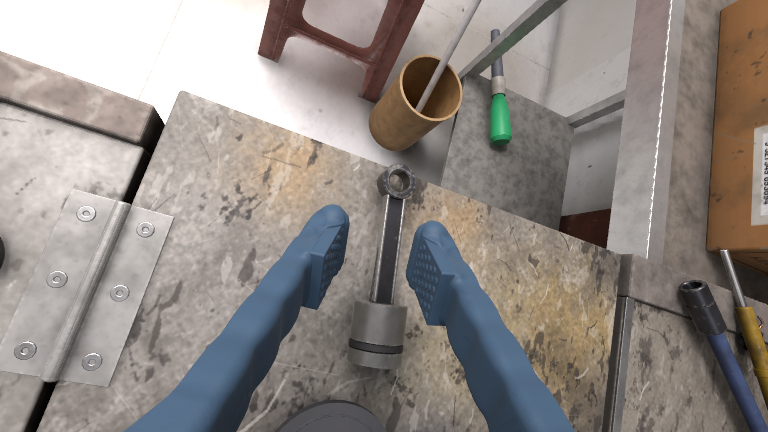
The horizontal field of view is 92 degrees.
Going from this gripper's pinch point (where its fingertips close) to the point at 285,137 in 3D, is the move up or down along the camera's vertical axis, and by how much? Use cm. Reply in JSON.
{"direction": "up", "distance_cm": 5.9}

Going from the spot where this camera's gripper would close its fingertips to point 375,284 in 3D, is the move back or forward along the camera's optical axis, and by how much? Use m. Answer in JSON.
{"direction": "forward", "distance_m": 0.029}

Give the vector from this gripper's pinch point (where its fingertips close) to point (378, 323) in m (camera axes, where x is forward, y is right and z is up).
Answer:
(0.015, 0.000, -0.042)

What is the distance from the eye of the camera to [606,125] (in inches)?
40.99

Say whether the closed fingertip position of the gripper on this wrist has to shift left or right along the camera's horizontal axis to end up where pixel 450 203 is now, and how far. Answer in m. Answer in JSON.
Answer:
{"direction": "right", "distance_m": 0.047}

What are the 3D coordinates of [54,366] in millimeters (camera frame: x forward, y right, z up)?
(164, -145, -66)

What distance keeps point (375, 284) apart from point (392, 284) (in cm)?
1.0

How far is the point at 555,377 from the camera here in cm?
25.8

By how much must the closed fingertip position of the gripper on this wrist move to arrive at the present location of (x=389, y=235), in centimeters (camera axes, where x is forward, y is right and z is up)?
(3.6, 0.6, 0.2)

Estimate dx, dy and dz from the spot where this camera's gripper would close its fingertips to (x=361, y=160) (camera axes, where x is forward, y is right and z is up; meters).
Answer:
(0.054, -0.011, 0.048)

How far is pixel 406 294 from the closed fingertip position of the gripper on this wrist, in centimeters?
6.6

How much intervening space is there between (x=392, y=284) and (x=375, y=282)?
10 millimetres

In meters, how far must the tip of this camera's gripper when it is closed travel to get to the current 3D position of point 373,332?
0.049

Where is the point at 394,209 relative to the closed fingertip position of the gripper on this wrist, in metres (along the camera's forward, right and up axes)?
(0.040, 0.009, 0.017)

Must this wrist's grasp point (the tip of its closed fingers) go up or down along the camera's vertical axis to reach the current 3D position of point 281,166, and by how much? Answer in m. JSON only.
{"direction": "up", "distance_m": 0.042}

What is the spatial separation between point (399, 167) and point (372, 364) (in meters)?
0.108

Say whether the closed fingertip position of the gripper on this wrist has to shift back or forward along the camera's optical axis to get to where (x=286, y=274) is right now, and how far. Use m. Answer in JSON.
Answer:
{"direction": "back", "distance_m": 0.054}

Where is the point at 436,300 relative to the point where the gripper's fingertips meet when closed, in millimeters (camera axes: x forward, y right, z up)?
(-33, 23, -19)

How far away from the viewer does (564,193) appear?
1.111 meters

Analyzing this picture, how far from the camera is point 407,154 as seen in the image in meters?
1.138
